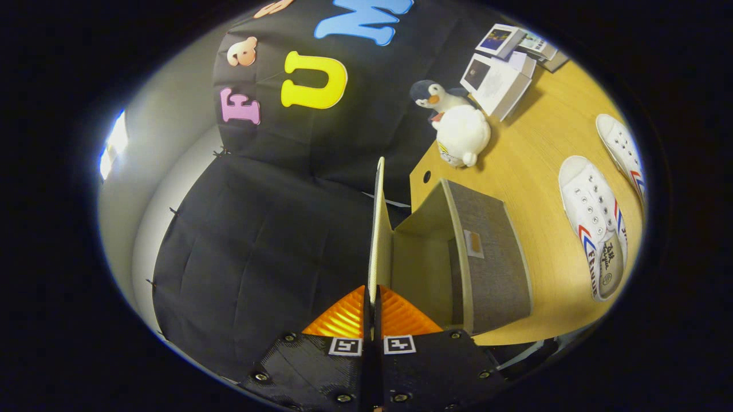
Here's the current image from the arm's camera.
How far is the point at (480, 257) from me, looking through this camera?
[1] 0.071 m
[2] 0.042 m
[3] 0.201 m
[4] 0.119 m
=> 3
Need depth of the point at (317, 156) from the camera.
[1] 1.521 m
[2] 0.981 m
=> 2
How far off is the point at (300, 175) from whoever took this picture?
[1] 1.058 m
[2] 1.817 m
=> 1
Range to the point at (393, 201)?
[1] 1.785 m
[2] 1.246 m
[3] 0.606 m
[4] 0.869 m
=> 2
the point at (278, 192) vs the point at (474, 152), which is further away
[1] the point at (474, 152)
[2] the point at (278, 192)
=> 2
